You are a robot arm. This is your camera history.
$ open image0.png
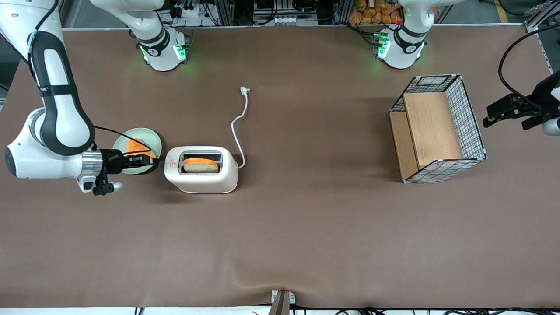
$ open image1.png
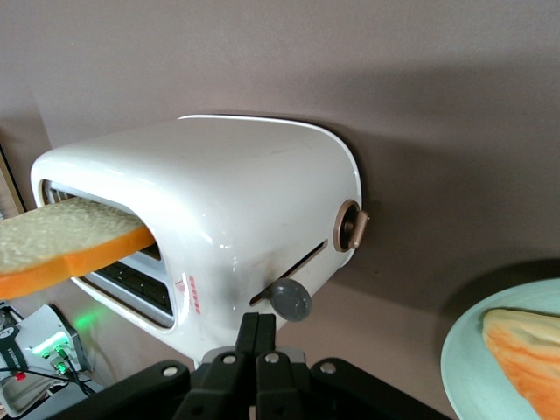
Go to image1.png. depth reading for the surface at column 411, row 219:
0.265 metres.
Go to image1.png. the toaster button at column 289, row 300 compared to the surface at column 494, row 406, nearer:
The toaster button at column 289, row 300.
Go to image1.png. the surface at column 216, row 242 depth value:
0.163 metres.
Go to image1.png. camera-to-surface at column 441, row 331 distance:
0.284 metres.
